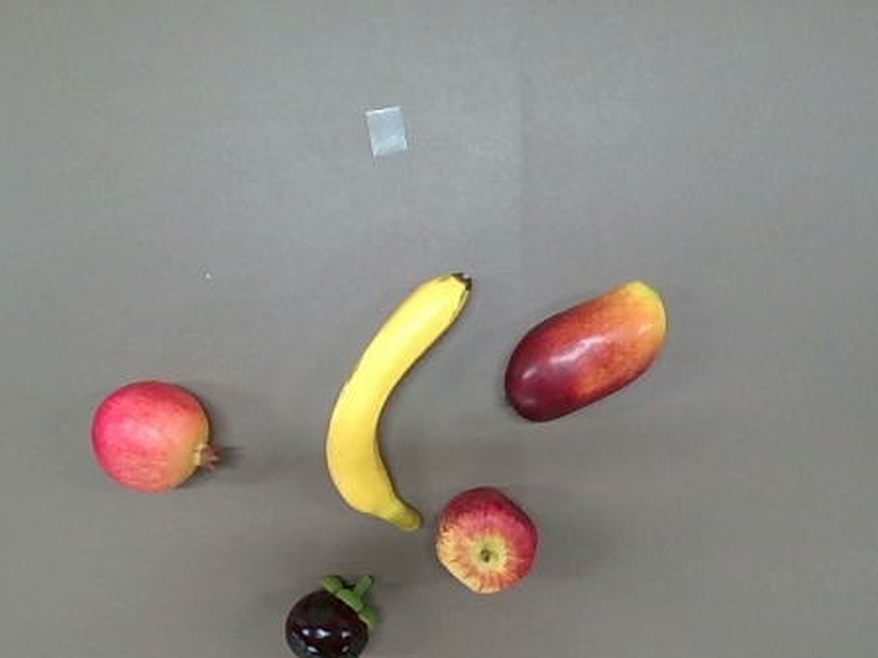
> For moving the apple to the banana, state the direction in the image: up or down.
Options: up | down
up
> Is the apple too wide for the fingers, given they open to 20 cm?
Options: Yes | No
No
